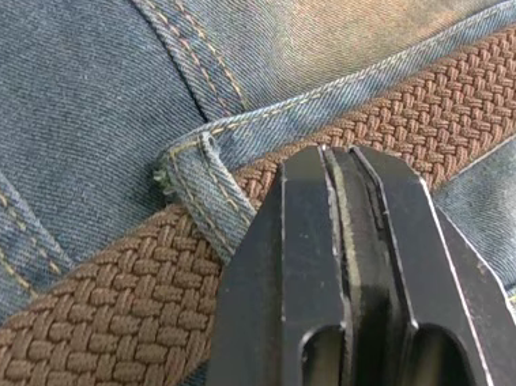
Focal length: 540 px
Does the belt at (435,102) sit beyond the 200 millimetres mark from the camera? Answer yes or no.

No

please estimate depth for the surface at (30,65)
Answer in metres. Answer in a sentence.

Measured from the camera, the surface at (30,65) is 0.108 metres away.

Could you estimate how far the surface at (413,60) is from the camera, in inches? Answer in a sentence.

The camera sees the surface at (413,60) at a depth of 5.5 inches.

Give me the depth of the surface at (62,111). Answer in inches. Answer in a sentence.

The surface at (62,111) appears at a camera distance of 4.2 inches.

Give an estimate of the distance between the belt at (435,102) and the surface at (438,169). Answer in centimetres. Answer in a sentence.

Going straight from the belt at (435,102) to the surface at (438,169) covers 2.1 centimetres.

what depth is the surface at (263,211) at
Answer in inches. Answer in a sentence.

The surface at (263,211) lies at roughly 2.7 inches from the camera.

